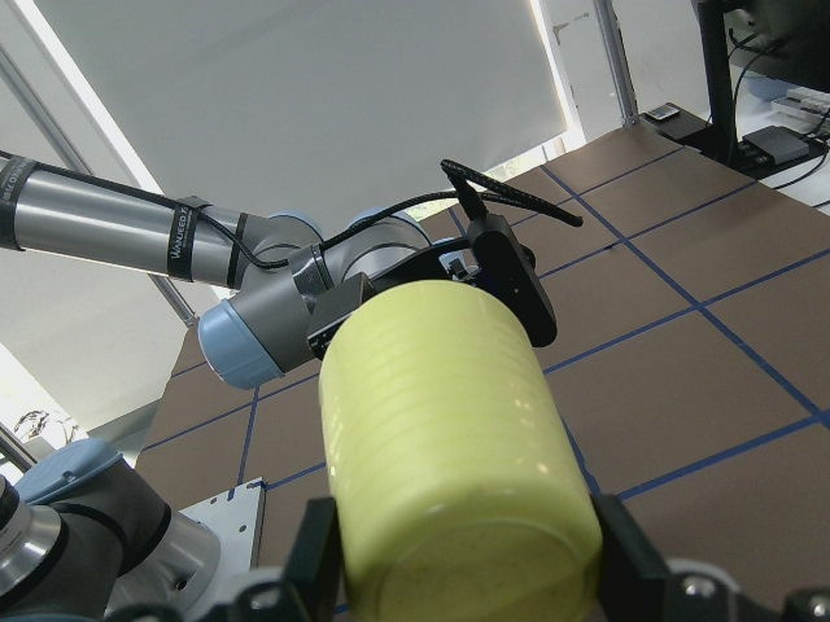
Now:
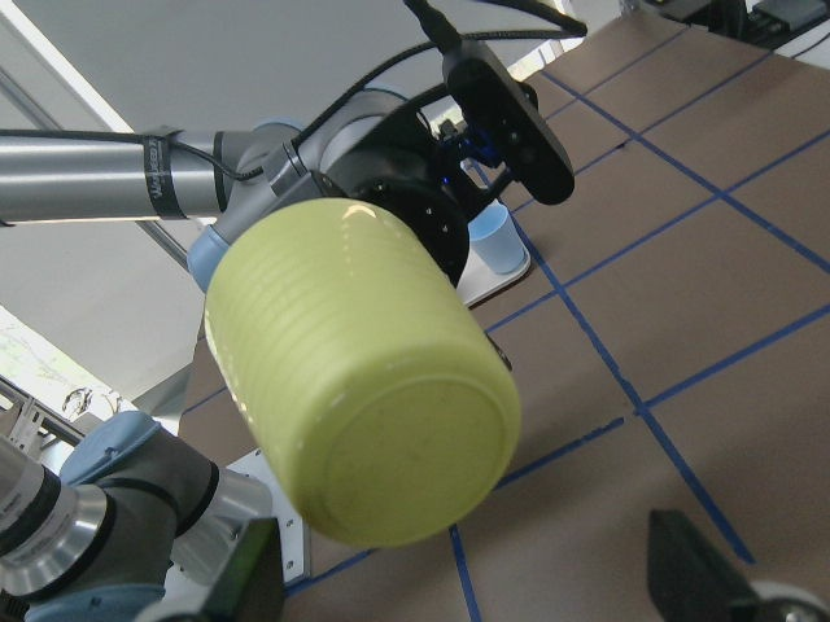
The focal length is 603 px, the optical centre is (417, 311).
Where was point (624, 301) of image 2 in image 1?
[597, 395]
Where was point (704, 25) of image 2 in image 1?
[697, 148]
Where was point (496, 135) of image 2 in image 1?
moved
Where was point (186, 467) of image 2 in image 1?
[138, 505]
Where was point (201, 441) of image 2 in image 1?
[157, 480]
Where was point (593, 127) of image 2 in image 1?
[584, 226]
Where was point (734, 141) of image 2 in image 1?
[715, 258]
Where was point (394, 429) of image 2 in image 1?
moved
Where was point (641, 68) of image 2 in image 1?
[635, 178]
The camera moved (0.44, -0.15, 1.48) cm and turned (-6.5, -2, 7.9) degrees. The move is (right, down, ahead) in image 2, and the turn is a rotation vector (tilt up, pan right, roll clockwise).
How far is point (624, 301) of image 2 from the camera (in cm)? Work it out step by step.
Same point in image 1: (597, 395)
Lens distortion: small
Corrected for the turn = (597, 395) rotated by (6.5, 2, -7.9) degrees = (624, 300)
Disparity in y = 300 - 301 = -1 px, too small to triangulate
Depth: about 75.1 cm
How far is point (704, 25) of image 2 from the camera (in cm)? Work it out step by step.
Same point in image 1: (697, 148)
Lens distortion: small
Corrected for the turn = (697, 148) rotated by (6.5, 2, -7.9) degrees = (704, 27)
Disparity in y = 27 - 25 = 2 px, too small to triangulate
Depth: about 116.7 cm
